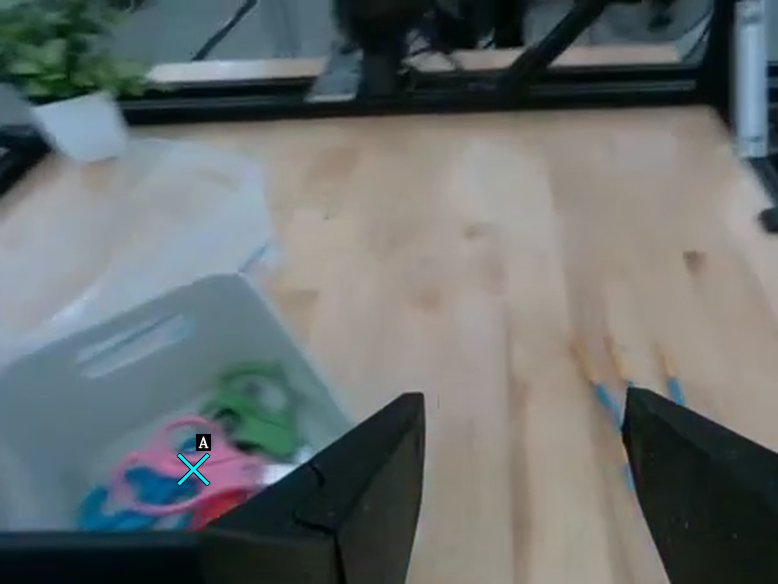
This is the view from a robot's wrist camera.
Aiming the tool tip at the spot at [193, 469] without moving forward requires 15.9 cm to the left and 12.4 cm down.
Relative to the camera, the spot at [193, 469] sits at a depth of 29.5 cm.
